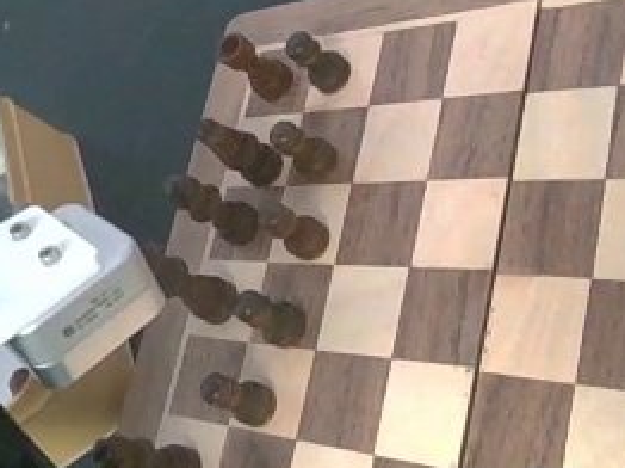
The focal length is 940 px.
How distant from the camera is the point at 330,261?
0.333m

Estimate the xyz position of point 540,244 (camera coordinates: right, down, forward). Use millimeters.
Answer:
(66, 3, 293)

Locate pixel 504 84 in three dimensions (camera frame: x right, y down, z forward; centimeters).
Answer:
(6.2, -4.9, 31.9)

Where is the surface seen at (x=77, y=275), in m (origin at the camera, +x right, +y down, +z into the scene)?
(-0.060, 0.011, 0.234)

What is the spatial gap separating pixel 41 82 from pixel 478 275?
32.1 cm

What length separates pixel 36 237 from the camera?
0.244 meters

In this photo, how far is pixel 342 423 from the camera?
30.8 centimetres

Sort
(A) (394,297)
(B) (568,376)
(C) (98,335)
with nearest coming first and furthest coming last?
(C) (98,335), (B) (568,376), (A) (394,297)

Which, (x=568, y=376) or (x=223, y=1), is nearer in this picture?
(x=568, y=376)

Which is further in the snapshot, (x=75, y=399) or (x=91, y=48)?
(x=91, y=48)

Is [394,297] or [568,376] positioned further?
[394,297]

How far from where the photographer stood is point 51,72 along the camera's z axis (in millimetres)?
523

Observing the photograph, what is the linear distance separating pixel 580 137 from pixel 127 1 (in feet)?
0.962

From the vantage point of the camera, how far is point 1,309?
0.230m

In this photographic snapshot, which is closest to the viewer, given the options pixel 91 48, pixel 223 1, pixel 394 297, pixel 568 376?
pixel 568 376

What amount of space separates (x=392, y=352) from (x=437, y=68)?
0.102 meters

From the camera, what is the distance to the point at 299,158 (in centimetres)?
34.0

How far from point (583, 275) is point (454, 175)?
56 mm

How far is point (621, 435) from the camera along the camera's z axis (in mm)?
261

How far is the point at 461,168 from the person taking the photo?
0.317m

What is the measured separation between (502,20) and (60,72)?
27.9 cm

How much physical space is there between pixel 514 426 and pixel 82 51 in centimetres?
33.9

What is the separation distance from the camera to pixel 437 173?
1.053ft
